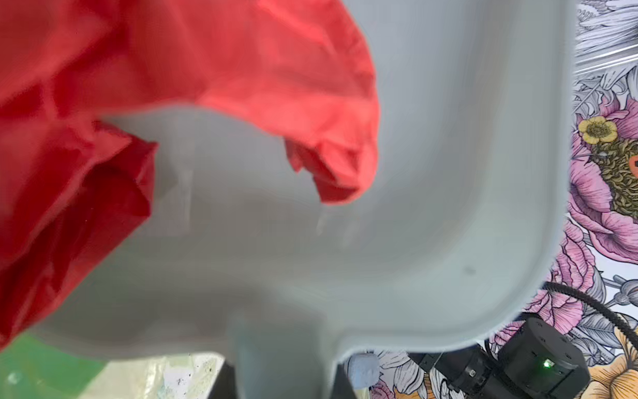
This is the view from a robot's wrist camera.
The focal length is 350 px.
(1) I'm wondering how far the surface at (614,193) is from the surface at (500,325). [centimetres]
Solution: That's roughly 88.9 cm.
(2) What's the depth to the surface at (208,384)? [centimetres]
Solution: That's 46.2 cm.
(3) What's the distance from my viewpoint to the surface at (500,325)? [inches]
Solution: Maybe 4.0 in.
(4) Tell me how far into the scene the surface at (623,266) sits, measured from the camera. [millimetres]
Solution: I'd say 784 mm.
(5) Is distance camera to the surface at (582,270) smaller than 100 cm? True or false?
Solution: True
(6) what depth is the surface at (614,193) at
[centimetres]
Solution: 79.4 cm, roughly.
